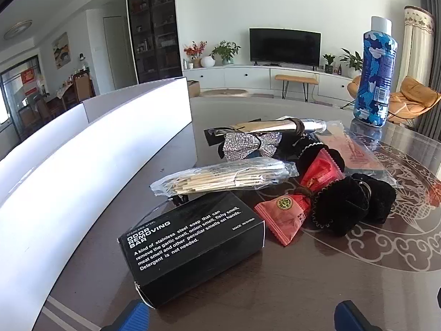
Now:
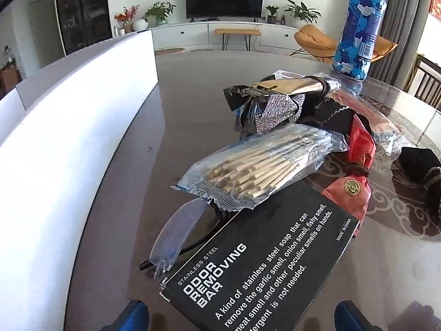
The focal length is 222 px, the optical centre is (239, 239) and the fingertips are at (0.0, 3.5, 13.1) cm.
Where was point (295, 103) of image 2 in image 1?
[257, 139]
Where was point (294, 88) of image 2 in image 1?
[262, 127]
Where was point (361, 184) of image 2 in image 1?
[294, 201]
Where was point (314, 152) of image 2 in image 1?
[248, 172]
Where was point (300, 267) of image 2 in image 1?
[194, 239]
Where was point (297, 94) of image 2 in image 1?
[263, 132]
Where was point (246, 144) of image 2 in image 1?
[207, 167]
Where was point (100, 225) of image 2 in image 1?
[104, 228]
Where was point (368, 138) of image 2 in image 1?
[327, 167]
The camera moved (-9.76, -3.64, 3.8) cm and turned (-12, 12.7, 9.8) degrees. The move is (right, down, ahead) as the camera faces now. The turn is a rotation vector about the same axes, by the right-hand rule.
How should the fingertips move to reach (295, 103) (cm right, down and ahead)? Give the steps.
In image 1: (257, 139)
Lens distortion: too large to triangulate
Depth ≈ 16.5 cm
Right of the camera ≈ 4.9 cm
Down from the camera ≈ -12.0 cm
From the fingertips = (right, down, depth) - fingertips = (4.9, -12.0, 16.5) - (0.0, 3.5, 13.1) = (4.9, -15.5, 3.4) cm
Between the fingers? no
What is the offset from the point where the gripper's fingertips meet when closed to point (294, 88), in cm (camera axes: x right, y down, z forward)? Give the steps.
In image 1: (262, 127)
Lens distortion: too large to triangulate
Depth ≈ 16.4 cm
Right of the camera ≈ 5.0 cm
Down from the camera ≈ -13.7 cm
From the fingertips = (right, down, depth) - fingertips = (5.0, -13.7, 16.4) - (0.0, 3.5, 13.1) = (5.0, -17.2, 3.3) cm
Between the fingers? no
